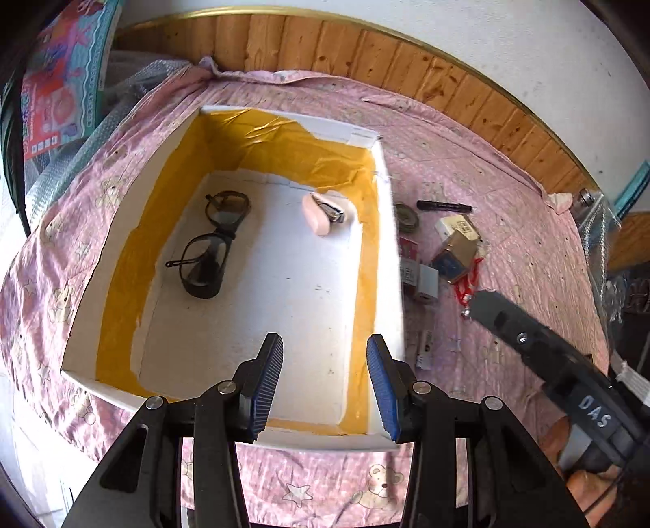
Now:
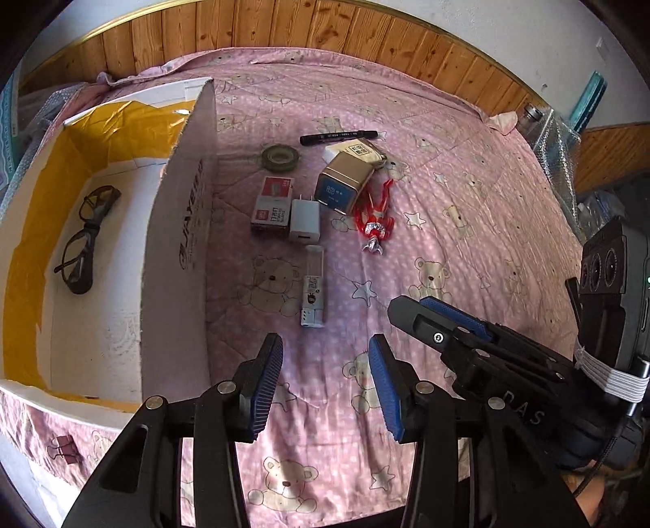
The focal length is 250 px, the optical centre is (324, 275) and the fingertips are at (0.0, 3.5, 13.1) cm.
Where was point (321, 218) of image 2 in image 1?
[438, 285]
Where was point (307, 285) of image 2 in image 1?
[425, 337]
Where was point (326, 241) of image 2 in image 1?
[436, 303]
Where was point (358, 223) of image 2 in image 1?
[456, 291]
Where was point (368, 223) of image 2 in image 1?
[465, 294]
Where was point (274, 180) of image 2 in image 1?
[406, 242]
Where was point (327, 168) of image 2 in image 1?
[448, 244]
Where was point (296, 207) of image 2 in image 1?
[423, 272]
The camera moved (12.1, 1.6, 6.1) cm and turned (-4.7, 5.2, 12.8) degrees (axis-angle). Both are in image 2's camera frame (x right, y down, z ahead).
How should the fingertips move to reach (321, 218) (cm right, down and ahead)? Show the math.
Same point in image 1: (438, 285)
Lens distortion: too large to triangulate
Depth by eye: about 27.3 cm
Right of the camera = (x - centre x) * depth / focal length = (321 - 324) * 27.3 / 250 = -0.3 cm
Down from the camera = (y - centre y) * depth / focal length = (218 - 275) * 27.3 / 250 = -6.2 cm
Offset = (right, down, depth) - fingertips = (-0.3, -6.2, 27.3) - (0.0, 3.5, 13.1) = (-0.3, -9.7, 14.2) cm
Between the fingers? no
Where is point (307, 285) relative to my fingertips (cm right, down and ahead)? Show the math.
Same point in image 1: (425, 337)
Lens distortion: too large to triangulate
Depth by eye: about 23.0 cm
Right of the camera = (x - centre x) * depth / focal length = (307 - 324) * 23.0 / 250 = -1.6 cm
Down from the camera = (y - centre y) * depth / focal length = (285 - 275) * 23.0 / 250 = 0.9 cm
Offset = (right, down, depth) - fingertips = (-1.6, 0.9, 23.0) - (0.0, 3.5, 13.1) = (-1.6, -2.6, 9.9) cm
Between the fingers? no
